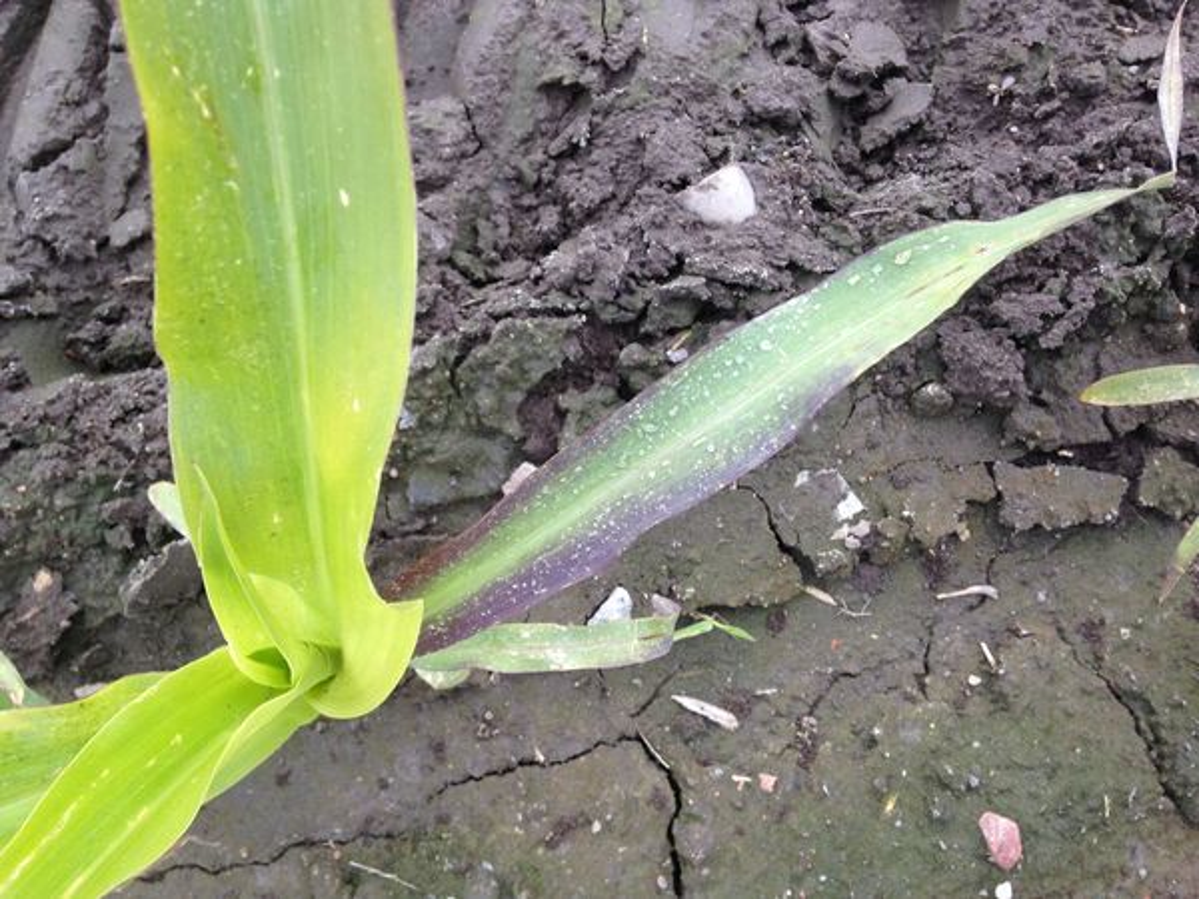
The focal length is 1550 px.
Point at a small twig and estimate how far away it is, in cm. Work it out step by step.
Location: (382, 876)
Edges: (348, 862), (420, 890)
Size in the image = sqrt((420 - 348)^2 + (890 - 862)^2) = 77 px
Physical size: about 2.0 cm
Depth = focal length * physical size / size in the image = 1550 * 2.0 / 77 = 40.3 cm
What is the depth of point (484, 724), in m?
0.418
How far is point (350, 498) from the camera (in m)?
0.341
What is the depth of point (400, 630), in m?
0.342
